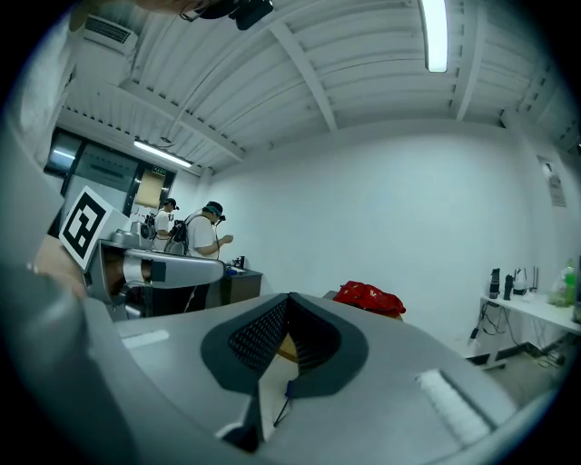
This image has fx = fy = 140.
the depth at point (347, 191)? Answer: about 4.3 feet
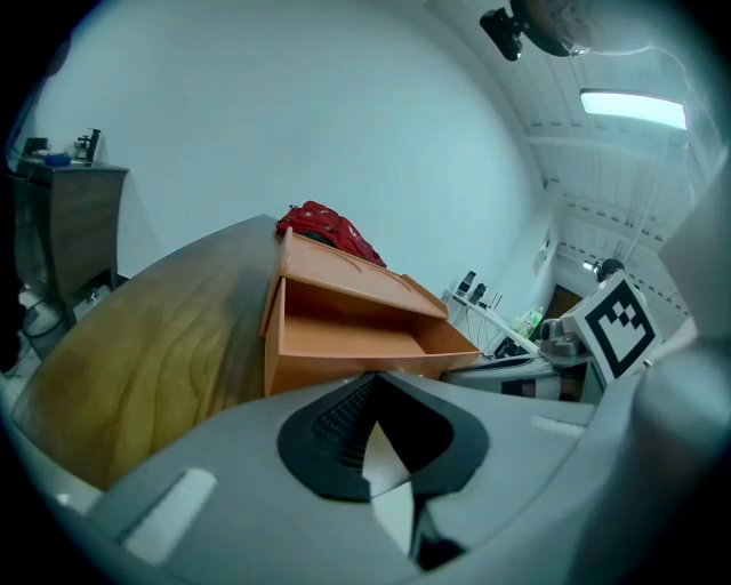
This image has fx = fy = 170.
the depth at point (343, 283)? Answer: about 0.5 feet
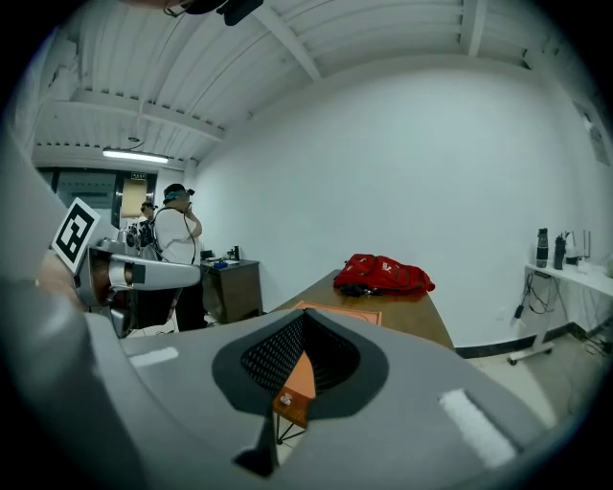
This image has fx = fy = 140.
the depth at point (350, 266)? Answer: about 2.5 feet
